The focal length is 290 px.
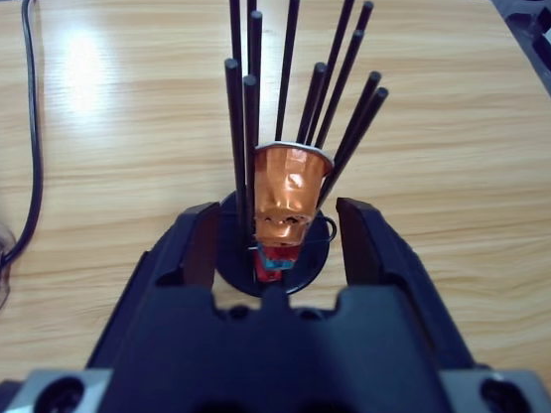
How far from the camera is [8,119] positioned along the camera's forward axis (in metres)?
0.303

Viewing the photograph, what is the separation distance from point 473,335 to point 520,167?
0.679 feet

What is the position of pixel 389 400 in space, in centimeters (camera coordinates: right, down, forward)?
(1.6, 2.8, 4.1)

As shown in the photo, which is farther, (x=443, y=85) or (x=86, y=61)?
(x=443, y=85)

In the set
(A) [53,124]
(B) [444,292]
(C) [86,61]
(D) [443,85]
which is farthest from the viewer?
(D) [443,85]

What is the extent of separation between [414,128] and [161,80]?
0.295 meters

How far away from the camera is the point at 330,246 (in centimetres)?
27.7

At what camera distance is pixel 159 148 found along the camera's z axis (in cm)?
30.4

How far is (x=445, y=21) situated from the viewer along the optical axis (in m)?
0.433

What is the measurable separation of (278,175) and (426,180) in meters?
0.264

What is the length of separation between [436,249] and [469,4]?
41.7 centimetres

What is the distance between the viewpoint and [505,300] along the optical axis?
0.883 feet

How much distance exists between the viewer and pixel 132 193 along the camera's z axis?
28.1 cm

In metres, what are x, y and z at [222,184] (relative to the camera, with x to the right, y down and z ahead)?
(-0.052, -0.022, 0.294)

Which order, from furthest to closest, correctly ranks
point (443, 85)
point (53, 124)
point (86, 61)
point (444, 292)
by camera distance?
point (443, 85), point (86, 61), point (53, 124), point (444, 292)

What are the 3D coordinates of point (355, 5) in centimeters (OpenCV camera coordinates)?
(11.3, -28.3, 42.5)

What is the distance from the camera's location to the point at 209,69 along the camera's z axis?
0.355m

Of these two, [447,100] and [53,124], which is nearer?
[53,124]

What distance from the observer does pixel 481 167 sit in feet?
1.083

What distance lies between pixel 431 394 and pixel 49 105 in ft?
1.319

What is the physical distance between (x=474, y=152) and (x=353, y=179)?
15.1 cm

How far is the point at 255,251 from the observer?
0.745 feet
